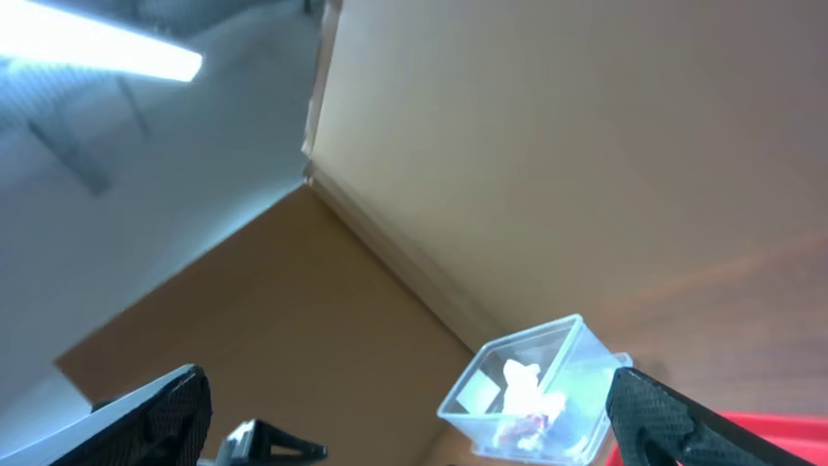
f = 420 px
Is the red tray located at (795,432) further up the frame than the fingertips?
Nope.
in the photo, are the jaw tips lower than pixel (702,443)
Nope.
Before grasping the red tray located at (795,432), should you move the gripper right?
Yep.
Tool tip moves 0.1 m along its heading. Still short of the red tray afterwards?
Yep.
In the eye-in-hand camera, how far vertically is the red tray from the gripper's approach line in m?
Down by 0.22 m.
